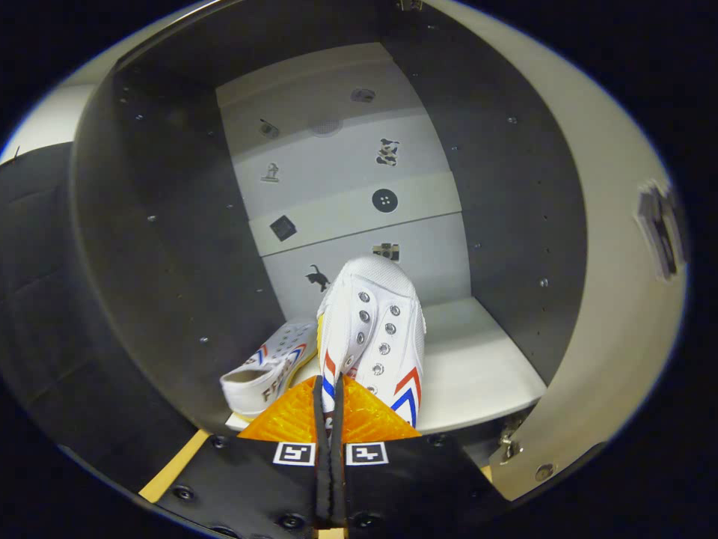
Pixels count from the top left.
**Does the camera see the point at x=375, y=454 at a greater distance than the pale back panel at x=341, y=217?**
no

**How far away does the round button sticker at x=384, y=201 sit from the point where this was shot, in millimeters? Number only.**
379

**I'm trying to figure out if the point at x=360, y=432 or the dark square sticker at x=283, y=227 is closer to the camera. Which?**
point at x=360, y=432

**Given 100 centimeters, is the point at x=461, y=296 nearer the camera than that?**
yes

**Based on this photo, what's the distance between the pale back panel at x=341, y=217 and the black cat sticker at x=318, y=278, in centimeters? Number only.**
13.1

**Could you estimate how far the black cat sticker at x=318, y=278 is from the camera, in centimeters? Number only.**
43.2

